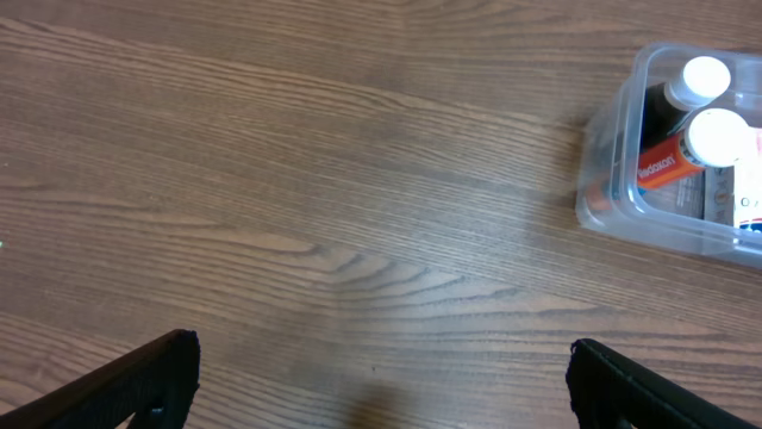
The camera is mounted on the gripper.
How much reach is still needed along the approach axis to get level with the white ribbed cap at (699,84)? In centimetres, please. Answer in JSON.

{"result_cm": 19.1}

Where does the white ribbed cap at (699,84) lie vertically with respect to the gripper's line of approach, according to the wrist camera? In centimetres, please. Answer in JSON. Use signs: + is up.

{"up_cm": 3.9}

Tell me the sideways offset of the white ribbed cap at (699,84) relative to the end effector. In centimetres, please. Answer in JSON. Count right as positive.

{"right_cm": 20.6}

